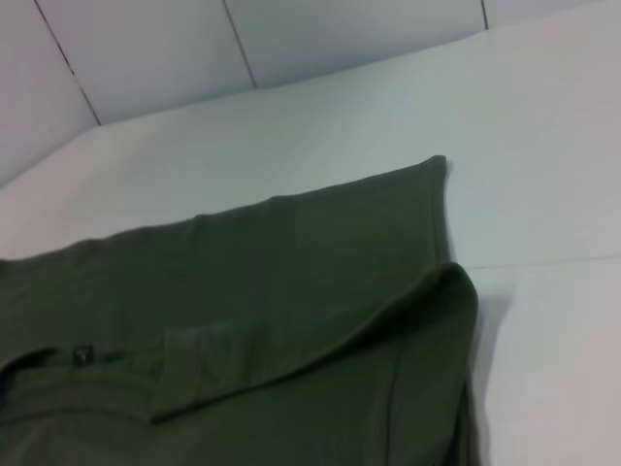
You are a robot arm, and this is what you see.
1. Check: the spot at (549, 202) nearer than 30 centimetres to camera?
no
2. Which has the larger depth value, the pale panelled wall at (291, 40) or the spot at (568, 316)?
The pale panelled wall at (291, 40) is further away.
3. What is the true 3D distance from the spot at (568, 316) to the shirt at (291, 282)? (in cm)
roughly 20 centimetres
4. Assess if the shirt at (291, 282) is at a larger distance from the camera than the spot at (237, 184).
no
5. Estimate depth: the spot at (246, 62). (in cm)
Roughly 101 centimetres from the viewpoint.
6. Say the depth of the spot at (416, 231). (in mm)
The depth is 456 millimetres.
